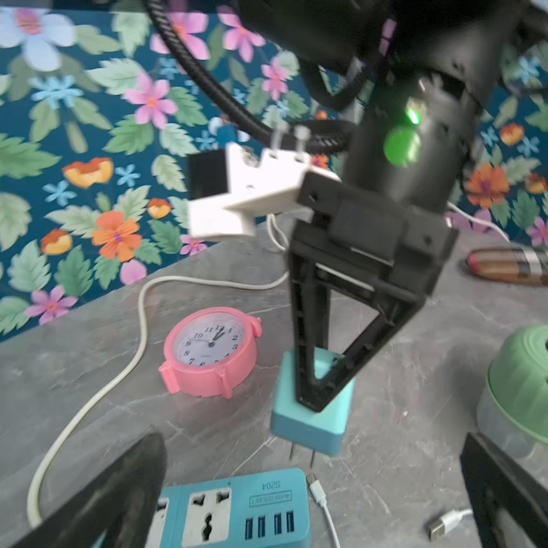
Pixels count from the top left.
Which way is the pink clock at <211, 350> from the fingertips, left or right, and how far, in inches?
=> left by 5in
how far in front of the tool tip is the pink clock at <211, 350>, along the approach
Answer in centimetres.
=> 22cm
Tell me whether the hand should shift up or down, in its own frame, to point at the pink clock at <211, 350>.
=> down
